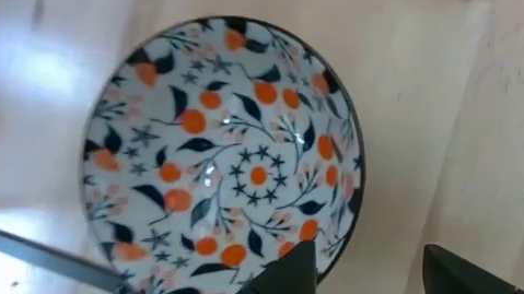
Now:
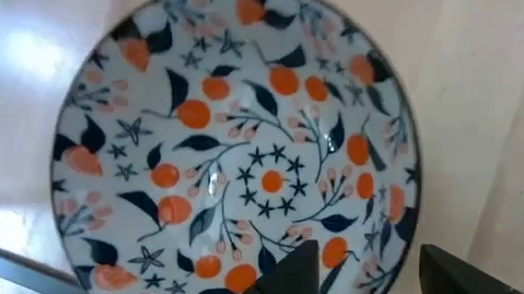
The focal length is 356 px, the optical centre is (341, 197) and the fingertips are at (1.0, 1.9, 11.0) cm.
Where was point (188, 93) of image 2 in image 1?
[188, 104]
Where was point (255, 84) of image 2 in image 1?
[242, 96]
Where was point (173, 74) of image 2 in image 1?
[175, 90]
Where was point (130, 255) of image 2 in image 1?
[143, 235]
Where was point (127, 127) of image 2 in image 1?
[139, 133]
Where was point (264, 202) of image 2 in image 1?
[252, 193]
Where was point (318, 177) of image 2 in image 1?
[296, 171]
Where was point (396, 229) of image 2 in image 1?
[348, 205]
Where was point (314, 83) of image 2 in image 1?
[289, 94]
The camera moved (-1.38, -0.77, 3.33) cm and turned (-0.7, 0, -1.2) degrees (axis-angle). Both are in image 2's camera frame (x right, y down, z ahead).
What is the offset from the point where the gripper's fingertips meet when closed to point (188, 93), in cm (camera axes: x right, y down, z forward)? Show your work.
Match in image 1: (188, 104)
Lens distortion: small
Without the rotation = (188, 104) rotated by (0.7, 0, 1.2) degrees = (190, 96)
Shift in y = 96 - 93 = 3 px, too small to triangulate
Estimated depth: about 14.1 cm
Right of the camera = (x - centre x) * depth / focal length = (188 - 341) * 14.1 / 356 = -6.1 cm
Down from the camera = (y - centre y) * depth / focal length = (93 - 197) * 14.1 / 356 = -4.1 cm
From the fingertips = (right, down, depth) - fingertips = (-6.1, -4.1, 14.1) - (1.0, 1.9, 11.0) = (-7.1, -6.0, 3.1) cm
Between the fingers? no
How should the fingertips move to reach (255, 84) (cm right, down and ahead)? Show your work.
Match in image 1: (242, 96)
Lens distortion: small
Without the rotation = (242, 96) rotated by (0.7, 0, 1.2) degrees = (244, 89)
Shift in x = 244 - 255 = -11 px
Pixels from centre = 244 - 341 = -97 px
Depth = (focal length * move right - pixels from centre * move ahead) / shift = (356 * (-1.38) - (-97) * 3.33) / (-11) = (-491.28 - (-323.01)) / (-11) = -168.27 / (-11) = 15.3 cm
Right of the camera = (x - centre x) * depth / focal length = (255 - 341) * 15.3 / 356 = -3.7 cm
Down from the camera = (y - centre y) * depth / focal length = (84 - 197) * 15.3 / 356 = -4.9 cm
From the fingertips = (right, down, depth) - fingertips = (-3.7, -4.9, 15.3) - (1.0, 1.9, 11.0) = (-4.7, -6.8, 4.3) cm
Between the fingers? no
